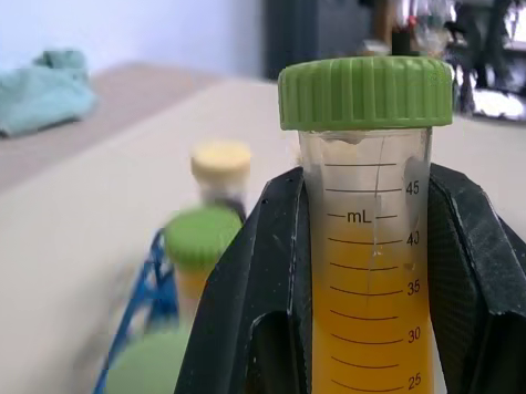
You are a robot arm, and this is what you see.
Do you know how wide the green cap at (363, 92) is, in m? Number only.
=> 0.012
